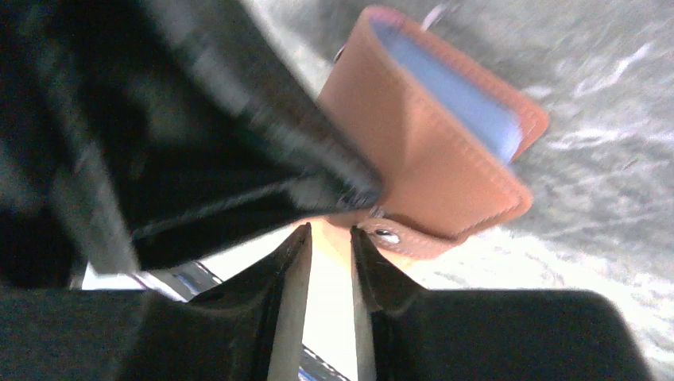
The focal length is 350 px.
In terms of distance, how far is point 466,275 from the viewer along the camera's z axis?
0.173 metres

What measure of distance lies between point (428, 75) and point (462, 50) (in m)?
0.013

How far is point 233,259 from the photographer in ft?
1.002

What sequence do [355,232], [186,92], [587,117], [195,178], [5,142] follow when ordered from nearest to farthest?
[5,142], [186,92], [195,178], [587,117], [355,232]

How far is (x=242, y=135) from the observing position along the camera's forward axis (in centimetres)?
8.1

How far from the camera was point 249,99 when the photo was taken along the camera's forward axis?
0.059m

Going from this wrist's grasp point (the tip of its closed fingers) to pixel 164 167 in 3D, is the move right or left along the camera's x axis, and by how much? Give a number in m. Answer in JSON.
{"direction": "left", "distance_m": 0.037}

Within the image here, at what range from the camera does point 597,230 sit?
0.127m

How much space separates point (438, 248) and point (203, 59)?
0.355 ft

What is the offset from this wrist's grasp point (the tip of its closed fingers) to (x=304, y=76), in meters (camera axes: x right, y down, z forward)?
(-0.011, -0.068, 0.001)

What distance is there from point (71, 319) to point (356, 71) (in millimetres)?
99

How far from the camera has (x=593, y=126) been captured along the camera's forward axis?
107 millimetres

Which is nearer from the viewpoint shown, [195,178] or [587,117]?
[195,178]

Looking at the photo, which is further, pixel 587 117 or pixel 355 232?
pixel 355 232

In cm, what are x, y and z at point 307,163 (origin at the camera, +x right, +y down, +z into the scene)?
(-1.0, -0.7, 9.6)

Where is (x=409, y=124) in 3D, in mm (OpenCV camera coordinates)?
(21, -20, 108)

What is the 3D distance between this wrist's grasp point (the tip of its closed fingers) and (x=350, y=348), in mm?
188

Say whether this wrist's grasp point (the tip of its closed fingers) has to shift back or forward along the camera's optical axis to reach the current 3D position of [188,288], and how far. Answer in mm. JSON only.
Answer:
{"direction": "forward", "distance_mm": 258}

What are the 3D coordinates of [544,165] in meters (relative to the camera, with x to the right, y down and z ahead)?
(0.072, -0.008, 0.122)

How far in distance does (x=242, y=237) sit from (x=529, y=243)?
0.116 metres

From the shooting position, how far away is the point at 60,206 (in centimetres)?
6.1

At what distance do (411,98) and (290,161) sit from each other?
4.1 centimetres

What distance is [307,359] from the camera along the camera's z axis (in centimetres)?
35.8

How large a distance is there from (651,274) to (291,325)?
0.132 m

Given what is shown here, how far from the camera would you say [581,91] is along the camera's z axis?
0.339 feet

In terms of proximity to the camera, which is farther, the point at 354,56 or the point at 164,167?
the point at 354,56

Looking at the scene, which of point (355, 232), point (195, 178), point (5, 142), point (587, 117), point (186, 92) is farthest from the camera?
point (355, 232)
